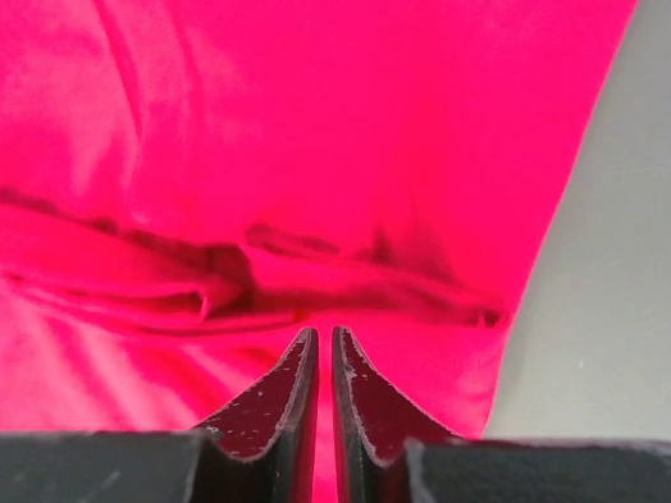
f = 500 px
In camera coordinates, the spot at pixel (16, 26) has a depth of twenty centimetres.
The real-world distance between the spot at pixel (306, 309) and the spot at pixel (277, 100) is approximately seven centimetres.
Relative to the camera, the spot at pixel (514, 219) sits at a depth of sixteen centimetres.
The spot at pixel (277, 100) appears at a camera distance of seventeen centimetres.
